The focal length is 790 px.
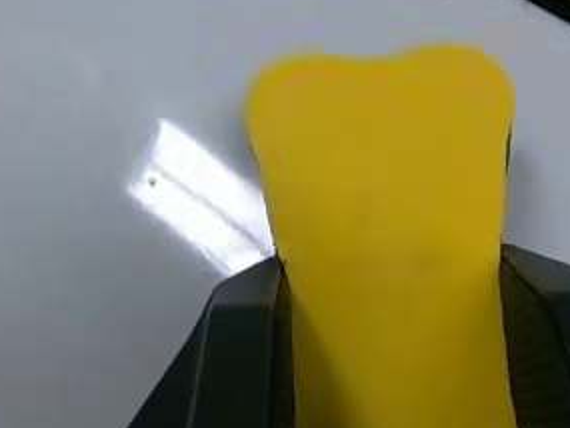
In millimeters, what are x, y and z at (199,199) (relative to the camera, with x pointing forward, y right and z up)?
(132, -14, 3)

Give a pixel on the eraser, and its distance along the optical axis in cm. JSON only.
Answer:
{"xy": [385, 245], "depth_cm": 9.7}

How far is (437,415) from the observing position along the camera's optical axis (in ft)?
0.30

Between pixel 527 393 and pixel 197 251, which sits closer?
pixel 527 393

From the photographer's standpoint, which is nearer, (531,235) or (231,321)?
(231,321)

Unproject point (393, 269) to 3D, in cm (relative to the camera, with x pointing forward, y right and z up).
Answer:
(9.6, 1.3, -0.7)

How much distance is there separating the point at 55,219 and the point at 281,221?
5.3 cm

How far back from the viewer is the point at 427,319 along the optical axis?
9.5cm

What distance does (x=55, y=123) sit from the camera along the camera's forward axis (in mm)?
139

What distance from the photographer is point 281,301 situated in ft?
0.29

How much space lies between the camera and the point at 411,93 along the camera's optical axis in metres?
0.10

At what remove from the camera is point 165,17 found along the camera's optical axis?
0.453 feet

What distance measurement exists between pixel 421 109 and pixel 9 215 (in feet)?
0.24

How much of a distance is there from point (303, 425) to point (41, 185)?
69mm

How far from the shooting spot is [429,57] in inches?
4.08

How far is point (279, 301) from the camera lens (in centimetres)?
8.7
